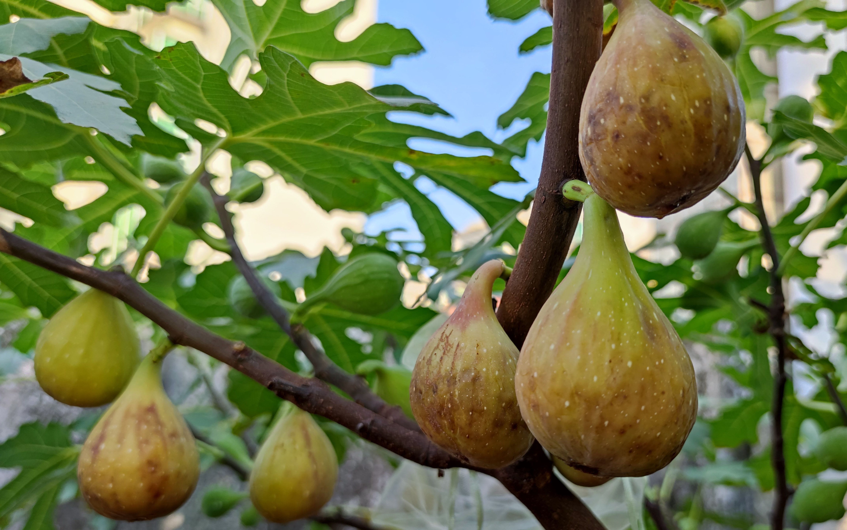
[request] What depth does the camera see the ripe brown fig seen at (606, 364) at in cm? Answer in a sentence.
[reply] The distance from the camera to the ripe brown fig seen at (606, 364) is 20.0 cm.
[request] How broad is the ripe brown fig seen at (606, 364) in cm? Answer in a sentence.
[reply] A grasp on the ripe brown fig seen at (606, 364) requires a jaw opening of about 4.4 cm.
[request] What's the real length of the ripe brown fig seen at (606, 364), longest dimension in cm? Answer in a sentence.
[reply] The maximum extent of the ripe brown fig seen at (606, 364) is roughly 7.4 cm.
